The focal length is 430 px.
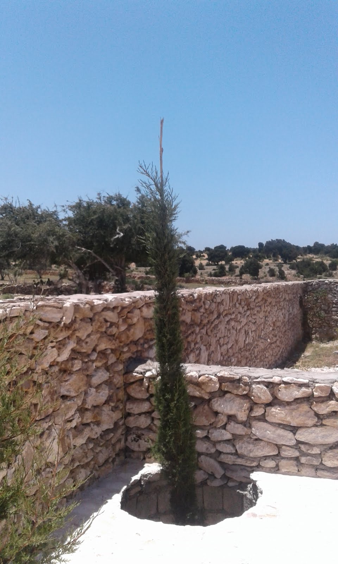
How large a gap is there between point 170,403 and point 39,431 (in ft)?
6.18

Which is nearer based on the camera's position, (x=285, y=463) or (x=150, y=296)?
(x=285, y=463)

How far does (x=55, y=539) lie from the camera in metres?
2.10

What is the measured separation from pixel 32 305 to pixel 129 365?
5.80ft

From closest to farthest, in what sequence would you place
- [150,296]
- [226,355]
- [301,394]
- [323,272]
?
[301,394] < [150,296] < [226,355] < [323,272]

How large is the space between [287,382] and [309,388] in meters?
0.19

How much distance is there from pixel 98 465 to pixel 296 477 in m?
1.75

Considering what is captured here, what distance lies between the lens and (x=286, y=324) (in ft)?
41.7

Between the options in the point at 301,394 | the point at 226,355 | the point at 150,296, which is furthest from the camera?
the point at 226,355

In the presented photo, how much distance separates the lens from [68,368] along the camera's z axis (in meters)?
3.48

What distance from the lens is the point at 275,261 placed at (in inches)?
1727

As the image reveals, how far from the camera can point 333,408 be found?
367 centimetres

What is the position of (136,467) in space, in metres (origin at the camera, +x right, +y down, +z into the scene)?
(-0.31, 1.79, 4.16)

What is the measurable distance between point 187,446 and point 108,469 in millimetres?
826

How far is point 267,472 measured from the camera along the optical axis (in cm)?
389

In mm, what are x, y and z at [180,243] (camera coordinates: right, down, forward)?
(107, -365, 4051)

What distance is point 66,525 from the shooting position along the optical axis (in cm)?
307

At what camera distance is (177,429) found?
372 cm

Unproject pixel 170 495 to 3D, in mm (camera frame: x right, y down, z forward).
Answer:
(18, 1928, 3916)

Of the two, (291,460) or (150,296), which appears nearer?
(291,460)

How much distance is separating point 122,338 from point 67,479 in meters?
1.36

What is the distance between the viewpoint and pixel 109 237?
18.8 m
